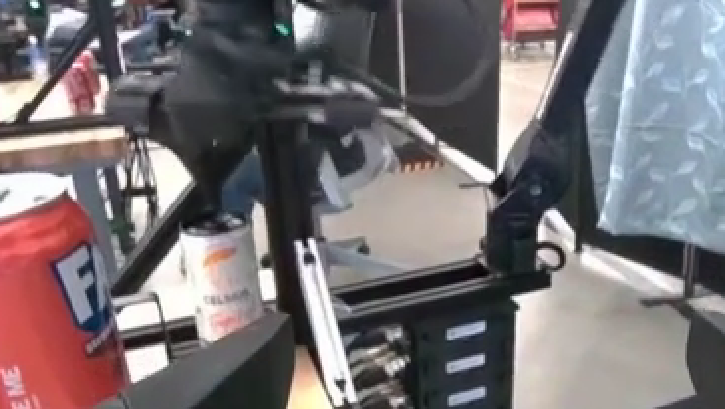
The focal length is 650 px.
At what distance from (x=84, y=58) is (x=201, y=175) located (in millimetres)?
1502

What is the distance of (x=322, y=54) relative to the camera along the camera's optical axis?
439 mm

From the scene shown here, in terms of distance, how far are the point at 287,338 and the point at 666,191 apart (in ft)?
7.671

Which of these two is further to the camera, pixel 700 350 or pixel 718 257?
pixel 718 257

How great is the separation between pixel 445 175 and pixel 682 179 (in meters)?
1.753

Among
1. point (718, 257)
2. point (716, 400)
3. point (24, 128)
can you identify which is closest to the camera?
point (716, 400)

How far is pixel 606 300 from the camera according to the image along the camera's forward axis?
2.364m

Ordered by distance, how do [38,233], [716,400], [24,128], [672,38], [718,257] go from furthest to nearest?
[718,257], [672,38], [24,128], [38,233], [716,400]

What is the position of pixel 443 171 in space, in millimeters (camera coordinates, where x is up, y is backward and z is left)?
(194, -3841, -498)

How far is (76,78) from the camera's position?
1780mm

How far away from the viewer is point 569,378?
1.916m

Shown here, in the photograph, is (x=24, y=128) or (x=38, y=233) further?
(x=24, y=128)

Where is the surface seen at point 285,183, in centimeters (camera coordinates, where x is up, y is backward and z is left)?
(1.8, -57.8, 6.5)

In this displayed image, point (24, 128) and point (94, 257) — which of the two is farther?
point (24, 128)

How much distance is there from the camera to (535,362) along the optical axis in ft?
6.603

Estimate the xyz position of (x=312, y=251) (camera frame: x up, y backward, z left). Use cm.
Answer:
(-4.4, -60.9, 4.4)

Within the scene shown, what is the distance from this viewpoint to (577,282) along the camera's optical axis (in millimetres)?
2506

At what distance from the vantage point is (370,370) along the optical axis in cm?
70.0

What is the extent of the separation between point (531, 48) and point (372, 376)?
389.0cm

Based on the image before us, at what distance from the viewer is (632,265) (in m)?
2.522

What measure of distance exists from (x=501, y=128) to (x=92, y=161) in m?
2.459

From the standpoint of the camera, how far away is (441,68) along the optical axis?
3.686m

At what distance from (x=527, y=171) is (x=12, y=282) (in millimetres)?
529
